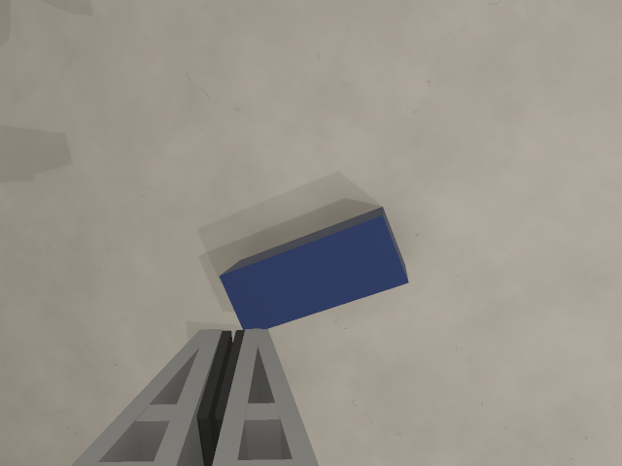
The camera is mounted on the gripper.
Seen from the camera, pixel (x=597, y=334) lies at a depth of 0.29m.
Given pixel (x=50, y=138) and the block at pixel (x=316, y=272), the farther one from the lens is pixel (x=50, y=138).
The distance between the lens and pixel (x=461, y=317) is 0.31m.
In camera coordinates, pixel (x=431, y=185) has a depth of 0.29m.
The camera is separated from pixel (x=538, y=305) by 0.30m.
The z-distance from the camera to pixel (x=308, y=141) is 0.30m.
